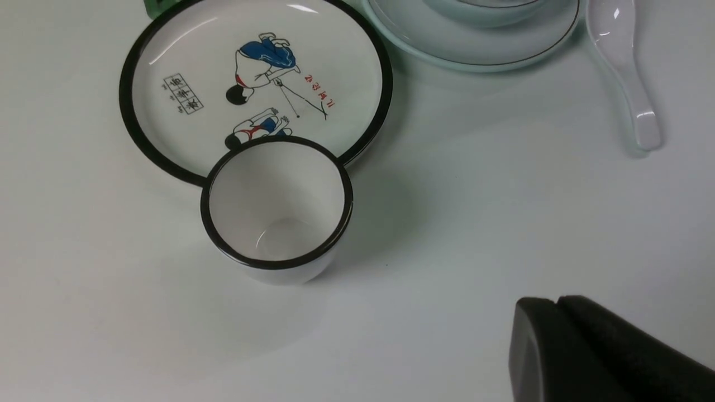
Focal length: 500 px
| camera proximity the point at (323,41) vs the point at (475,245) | point at (475,245) |
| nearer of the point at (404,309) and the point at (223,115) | point at (404,309) |
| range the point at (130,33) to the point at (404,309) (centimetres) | 30.0 |
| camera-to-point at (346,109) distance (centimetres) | 36.9 |
